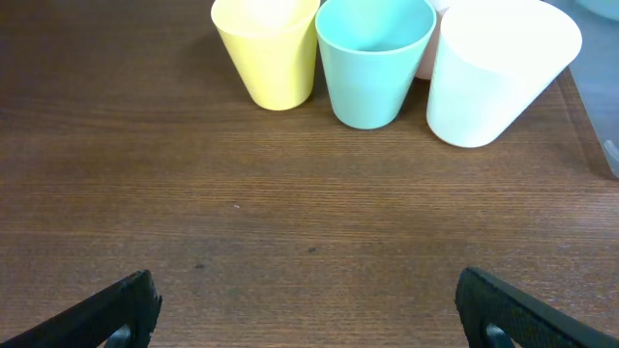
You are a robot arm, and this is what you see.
**Coming at the white cup seen at (498, 67) from the side opposite the gripper: is that from the left or right in the image?**
right

**If the yellow cup seen at (268, 48) and the teal cup seen at (375, 58) traded places in a tray, with the teal cup seen at (375, 58) moving to where the yellow cup seen at (268, 48) is, which way in the image would the teal cup seen at (375, 58) move, left or right?**
left

**If the teal cup seen at (375, 58) is tapped gently on its right side as the camera sees it, so it shifts a bit, are the yellow cup seen at (268, 48) and the teal cup seen at (375, 58) further apart or closer together afterwards?**
closer together

